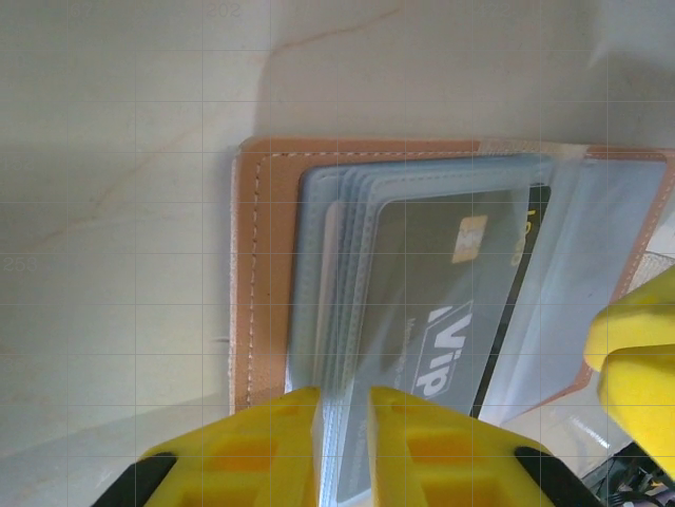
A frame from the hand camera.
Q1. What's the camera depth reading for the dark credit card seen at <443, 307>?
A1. 10.2 centimetres

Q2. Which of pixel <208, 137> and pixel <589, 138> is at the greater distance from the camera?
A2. pixel <589, 138>

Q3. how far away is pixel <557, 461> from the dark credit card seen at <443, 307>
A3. 4.5 centimetres

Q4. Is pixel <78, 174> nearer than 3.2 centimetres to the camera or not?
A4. no

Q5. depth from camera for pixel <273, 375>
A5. 9.2 centimetres

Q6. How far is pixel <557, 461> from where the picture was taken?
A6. 6.2 centimetres

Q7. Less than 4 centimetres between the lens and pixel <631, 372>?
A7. no

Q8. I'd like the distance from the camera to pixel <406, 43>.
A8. 8.0 centimetres

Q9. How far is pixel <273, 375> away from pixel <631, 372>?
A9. 7.7 centimetres

